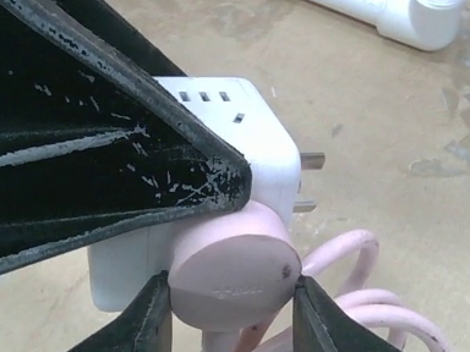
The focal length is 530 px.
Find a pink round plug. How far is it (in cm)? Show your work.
Location: (234, 273)
Edges: (170, 290), (294, 249)
Apparent span = √((294 - 170)² + (290 - 249)²) = 131 px
Real span ≈ 3.3 cm
Distance from the camera = focal length × real span / apparent span = 530 × 3.3 / 131 = 13.4 cm
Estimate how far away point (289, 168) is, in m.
0.14
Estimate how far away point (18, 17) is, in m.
0.09
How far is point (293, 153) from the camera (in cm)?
14.4
